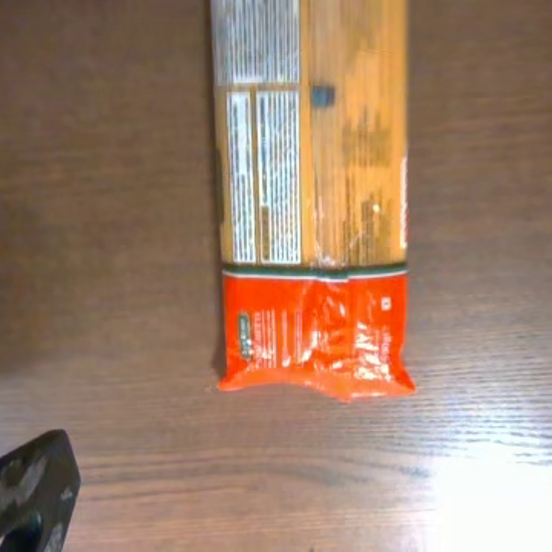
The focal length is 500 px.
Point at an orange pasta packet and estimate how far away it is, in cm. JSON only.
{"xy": [308, 52], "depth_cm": 21.0}
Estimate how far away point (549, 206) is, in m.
0.252
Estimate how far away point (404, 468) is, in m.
0.278
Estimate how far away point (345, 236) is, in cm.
22.5
